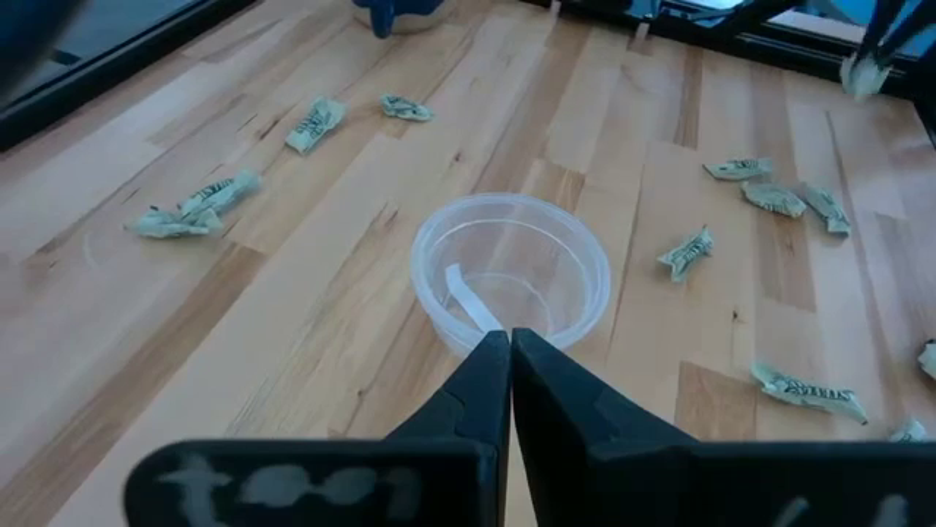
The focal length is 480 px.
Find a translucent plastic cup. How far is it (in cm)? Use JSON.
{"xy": [508, 258], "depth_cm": 31.2}
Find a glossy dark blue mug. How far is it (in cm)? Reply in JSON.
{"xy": [382, 22], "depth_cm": 44.2}
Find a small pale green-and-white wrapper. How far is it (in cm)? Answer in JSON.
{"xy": [837, 401], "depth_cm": 26.6}
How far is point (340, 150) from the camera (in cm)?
37.9
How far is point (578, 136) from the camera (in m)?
0.42
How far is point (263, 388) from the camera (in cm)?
25.2
